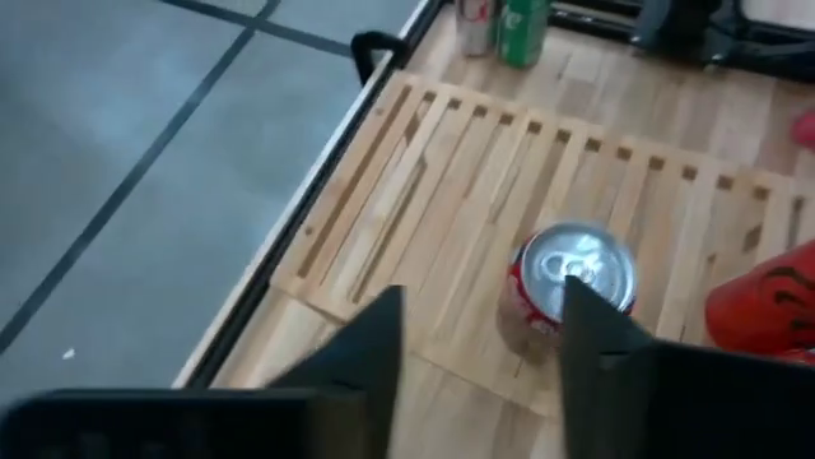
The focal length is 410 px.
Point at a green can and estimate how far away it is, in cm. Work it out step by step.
Position in the image: (527, 24)
Opposite edges: (498, 27), (543, 35)
Span in pixels = √((543 - 498)² + (35 - 27)²) = 46 px
Physical span ≈ 6.4 cm
Distance = focal length × physical span / span in pixels = 410 × 6.4 / 46 = 57.0 cm
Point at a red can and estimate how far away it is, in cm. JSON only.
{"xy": [759, 306], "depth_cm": 24.3}
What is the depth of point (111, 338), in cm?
145.2
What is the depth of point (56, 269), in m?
1.60
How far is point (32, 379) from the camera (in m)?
1.43
